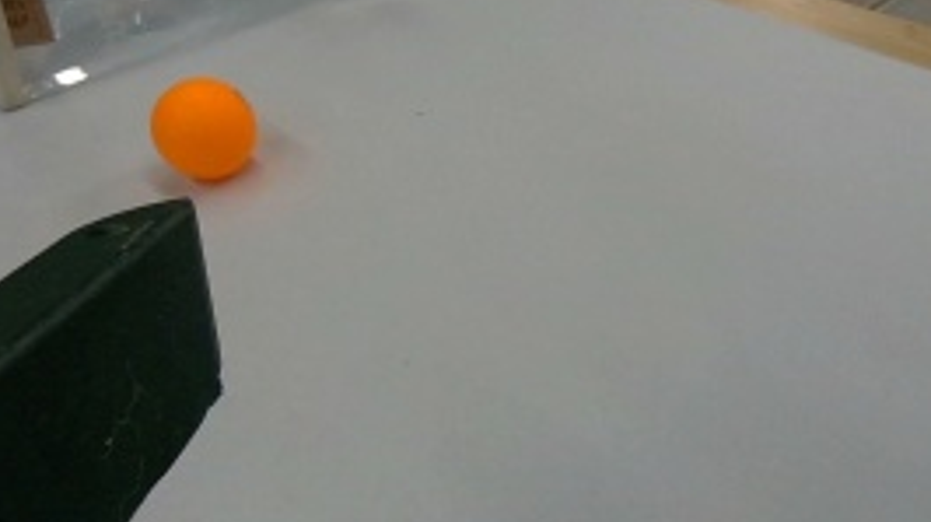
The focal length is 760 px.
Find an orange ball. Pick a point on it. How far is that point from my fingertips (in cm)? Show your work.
Where the fingertips would meet: at (594, 282), depth: about 11.2 cm
Orange ball: at (204, 124), depth: about 29.4 cm
Forward = object depth - fingertip depth = 29.4 - 11.2 = 18.2 cm
Right of the fingertips: about -13.6 cm
Down from the fingertips: about -5.0 cm
Straight-line distance = sqrt(forward^2 + right^2 + down^2) = sqrt(18.2^2 + (-13.6)^2 + (-5.0)^2) = 23.3 cm
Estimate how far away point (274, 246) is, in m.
0.281
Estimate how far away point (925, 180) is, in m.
0.306
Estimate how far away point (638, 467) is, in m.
0.204
